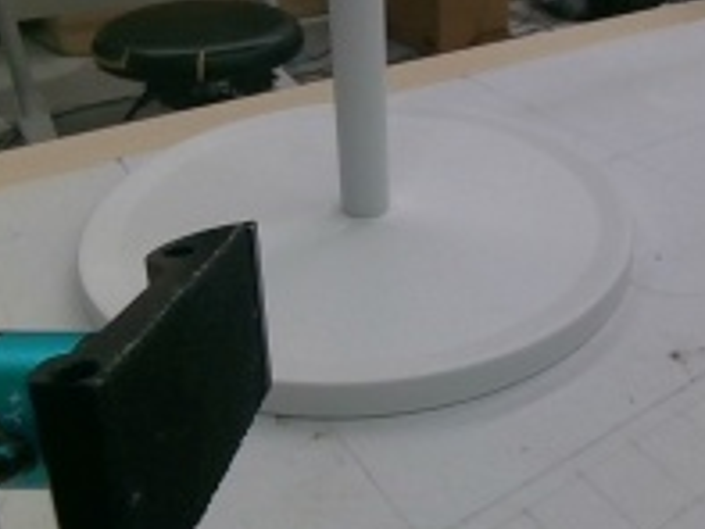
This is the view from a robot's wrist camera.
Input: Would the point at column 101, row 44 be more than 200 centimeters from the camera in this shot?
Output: No
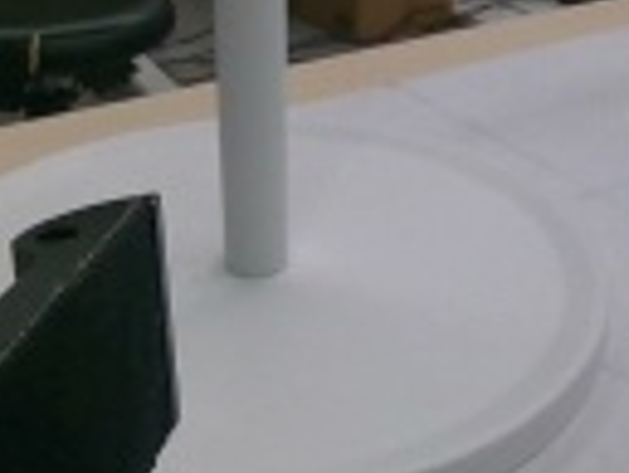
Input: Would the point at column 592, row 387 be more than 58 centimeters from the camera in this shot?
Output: No
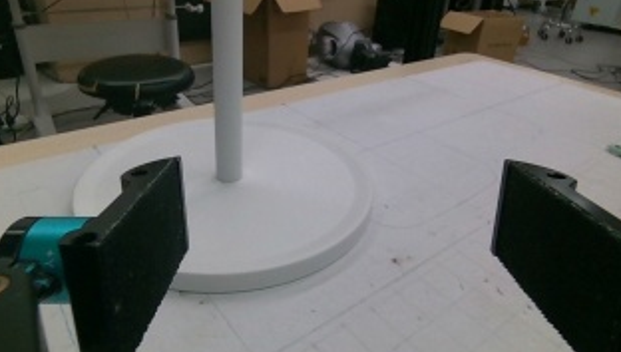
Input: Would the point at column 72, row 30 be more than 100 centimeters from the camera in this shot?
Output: Yes
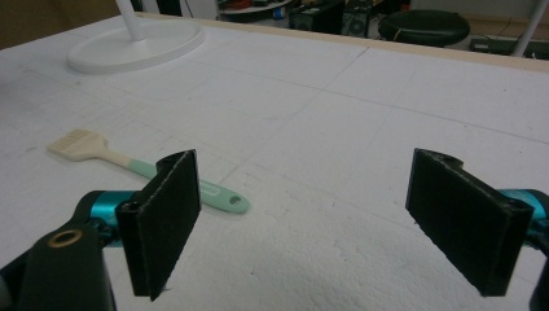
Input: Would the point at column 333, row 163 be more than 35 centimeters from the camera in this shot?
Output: No
